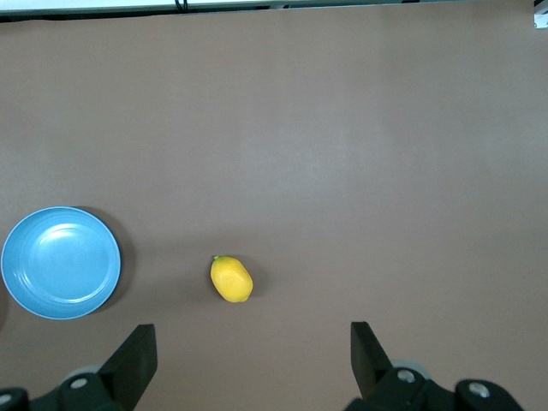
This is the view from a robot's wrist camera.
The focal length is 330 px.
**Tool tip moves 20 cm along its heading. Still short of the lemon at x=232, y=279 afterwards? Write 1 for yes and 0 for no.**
1

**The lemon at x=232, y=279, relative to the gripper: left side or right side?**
Left

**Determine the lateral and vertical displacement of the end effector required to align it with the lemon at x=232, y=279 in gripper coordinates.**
5.9 cm left, 10.7 cm down

